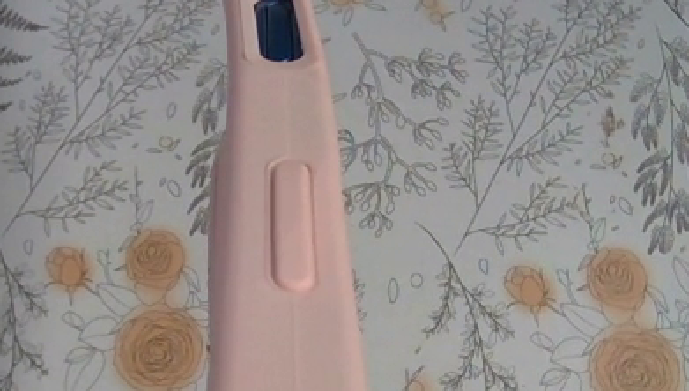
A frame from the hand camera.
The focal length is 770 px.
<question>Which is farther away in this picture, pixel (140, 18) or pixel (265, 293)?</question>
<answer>pixel (140, 18)</answer>
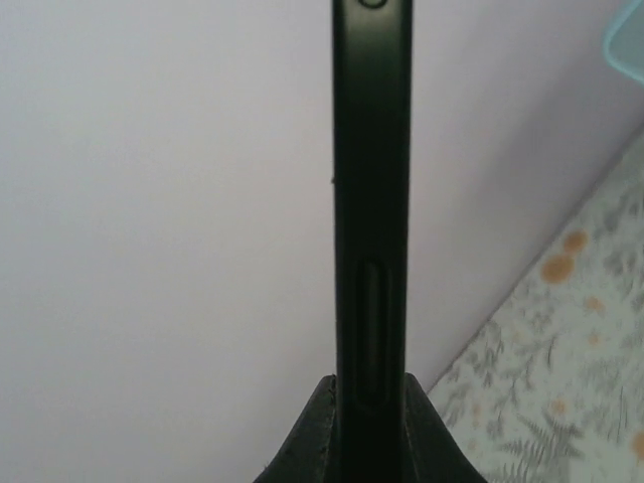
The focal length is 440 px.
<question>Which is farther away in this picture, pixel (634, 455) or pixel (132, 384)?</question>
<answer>pixel (132, 384)</answer>
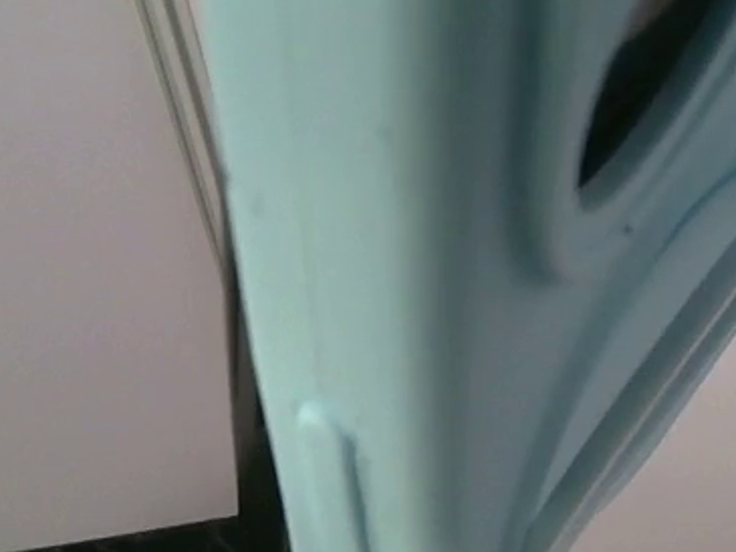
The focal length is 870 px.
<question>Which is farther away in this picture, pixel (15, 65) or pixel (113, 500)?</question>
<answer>pixel (113, 500)</answer>
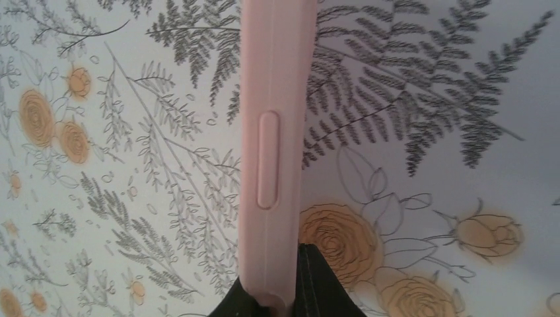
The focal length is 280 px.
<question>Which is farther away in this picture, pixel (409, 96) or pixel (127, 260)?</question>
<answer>pixel (127, 260)</answer>
